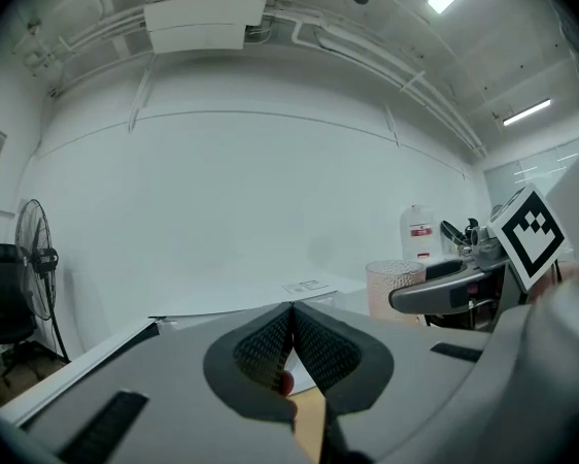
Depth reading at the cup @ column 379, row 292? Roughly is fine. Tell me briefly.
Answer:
Close to 16 cm.
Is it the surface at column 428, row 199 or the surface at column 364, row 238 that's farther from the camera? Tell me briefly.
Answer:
the surface at column 428, row 199
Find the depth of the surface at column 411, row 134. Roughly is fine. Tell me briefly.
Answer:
159 cm or so.
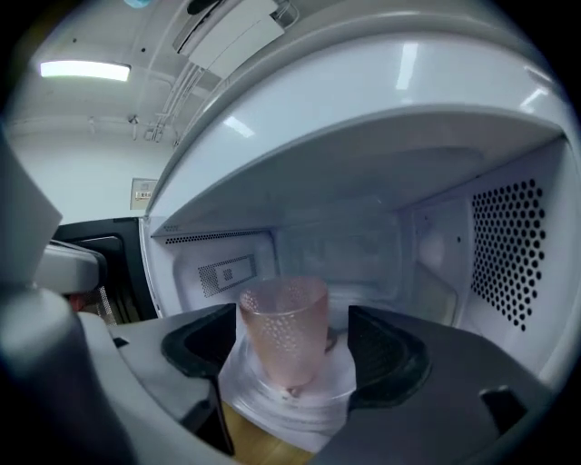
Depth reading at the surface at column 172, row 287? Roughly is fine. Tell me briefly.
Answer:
Close to 14 cm.
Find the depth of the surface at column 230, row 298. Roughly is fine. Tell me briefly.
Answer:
26 cm or so.
